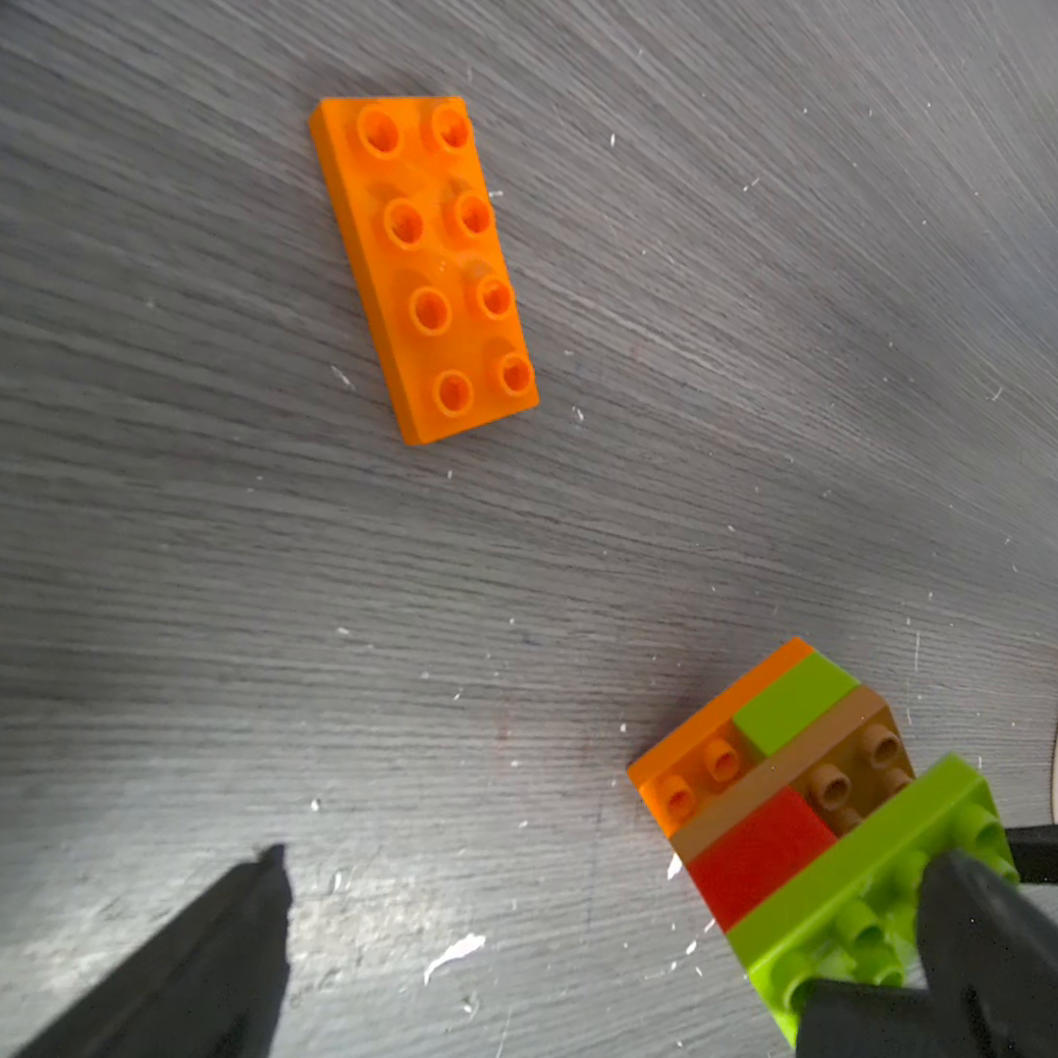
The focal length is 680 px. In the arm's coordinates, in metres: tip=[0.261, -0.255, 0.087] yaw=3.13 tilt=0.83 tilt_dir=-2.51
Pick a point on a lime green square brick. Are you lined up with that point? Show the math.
Lime green square brick: at (831, 928)
Going straight down, the gripper lands at: (379, 763)
Error right in the picture ≈ 0.064 m
Error up in the picture ≈ -0.028 m
Picture right, in the arm's axes = (cos(yaw), sin(yaw)) = (cos(3.13), sin(3.13)) = (-1.000, 0.012)
Picture up, in the arm's axes = (-sin(yaw), cos(yaw)) = (-0.012, -1.000)
Move = error right × picture right + error up × picture up = 0.064 × (-1.000, 0.012) + (-0.028) × (-0.012, -1.000) = (-0.064, 0.029) m
Goal = tip + move = (0.261, -0.255) + (-0.064, 0.029) = (0.197, -0.226) m
Length of the move = √((-0.064)² + 0.029²) = 0.070 m
Lined up (within 0.02 m)? 0.070 ≥ 0.02, so no
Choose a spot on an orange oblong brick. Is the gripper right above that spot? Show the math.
Orange oblong brick: at (395, 146)
Going straight down, the gripper lands at: (379, 763)
Error right in the picture ≈ -0.002 m
Error up in the picture ≈ 0.118 m
Picture right, in the arm's axes = (cos(yaw), sin(yaw)) = (cos(3.13), sin(3.13)) = (-1.000, 0.012)
Picture up, in the arm's axes = (-sin(yaw), cos(yaw)) = (-0.012, -1.000)
Move = error right × picture right + error up × picture up = -0.002 × (-1.000, 0.012) + 0.118 × (-0.012, -1.000) = (0.001, -0.118) m
Goal = tip + move = (0.261, -0.255) + (0.001, -0.118) = (0.262, -0.373) m
Length of the move = √(0.001² + (-0.118)²) = 0.118 m
Lined up (within 0.02 m)? 0.118 ≥ 0.02, so no
